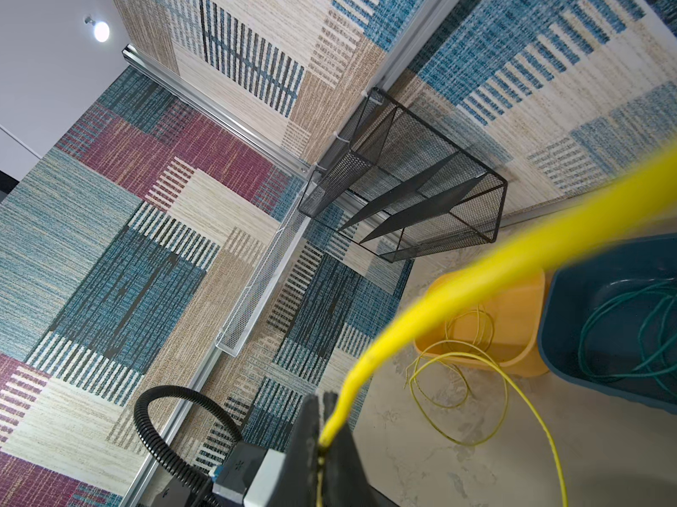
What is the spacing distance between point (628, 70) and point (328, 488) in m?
0.533

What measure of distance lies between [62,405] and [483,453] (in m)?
0.799

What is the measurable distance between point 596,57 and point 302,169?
0.625 m

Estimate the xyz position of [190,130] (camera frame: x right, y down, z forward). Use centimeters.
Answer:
(-40.3, -31.2, 74.7)

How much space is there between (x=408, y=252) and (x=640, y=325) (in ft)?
1.309

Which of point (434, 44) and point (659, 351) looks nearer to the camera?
point (659, 351)

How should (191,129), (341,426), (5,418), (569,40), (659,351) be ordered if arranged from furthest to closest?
(191,129), (5,418), (569,40), (659,351), (341,426)

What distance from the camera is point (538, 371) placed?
0.405 metres

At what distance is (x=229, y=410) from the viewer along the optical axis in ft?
2.257

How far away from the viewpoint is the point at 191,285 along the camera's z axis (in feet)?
2.279

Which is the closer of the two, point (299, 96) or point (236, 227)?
point (299, 96)

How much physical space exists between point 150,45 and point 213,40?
221mm

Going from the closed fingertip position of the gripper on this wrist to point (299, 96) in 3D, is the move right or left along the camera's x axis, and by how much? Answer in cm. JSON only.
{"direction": "left", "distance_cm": 7.9}

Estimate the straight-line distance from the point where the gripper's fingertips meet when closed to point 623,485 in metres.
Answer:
0.395

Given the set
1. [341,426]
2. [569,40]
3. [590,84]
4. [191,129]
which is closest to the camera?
[341,426]

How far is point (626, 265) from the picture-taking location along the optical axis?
0.368 metres

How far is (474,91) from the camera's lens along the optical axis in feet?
1.522

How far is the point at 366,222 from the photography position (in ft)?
2.968

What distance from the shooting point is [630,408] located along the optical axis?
32.8 centimetres

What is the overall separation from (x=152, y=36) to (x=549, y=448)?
1.003 metres

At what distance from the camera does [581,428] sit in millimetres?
354

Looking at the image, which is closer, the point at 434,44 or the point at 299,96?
the point at 434,44

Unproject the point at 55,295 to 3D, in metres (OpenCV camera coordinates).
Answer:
(-0.617, 0.086, 0.584)

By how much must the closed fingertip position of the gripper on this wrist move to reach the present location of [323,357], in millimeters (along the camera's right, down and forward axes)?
(-36, 222, 703)

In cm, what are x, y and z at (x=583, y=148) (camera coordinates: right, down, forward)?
(37.8, -15.3, 46.7)

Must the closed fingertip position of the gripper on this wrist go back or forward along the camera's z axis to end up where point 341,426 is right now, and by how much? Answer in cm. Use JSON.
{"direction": "back", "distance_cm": 1.9}

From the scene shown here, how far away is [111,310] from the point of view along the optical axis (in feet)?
2.038
